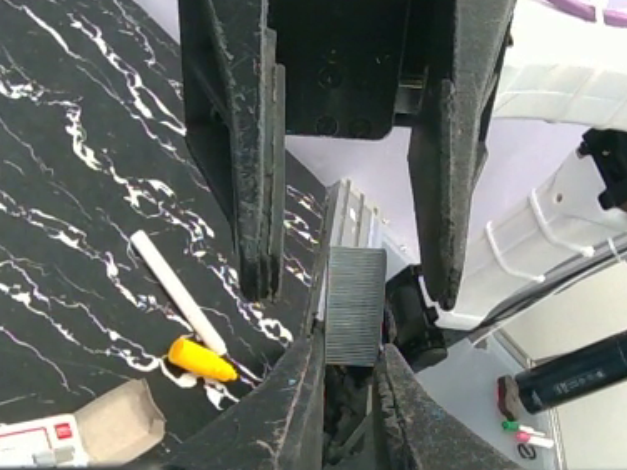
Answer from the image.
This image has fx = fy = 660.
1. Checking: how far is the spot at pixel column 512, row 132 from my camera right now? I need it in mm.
About 813 mm
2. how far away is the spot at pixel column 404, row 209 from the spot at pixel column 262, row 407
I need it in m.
About 0.83 m
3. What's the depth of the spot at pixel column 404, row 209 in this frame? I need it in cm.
About 92 cm
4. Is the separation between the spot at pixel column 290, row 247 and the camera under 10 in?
No
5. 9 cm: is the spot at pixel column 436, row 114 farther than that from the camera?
Yes
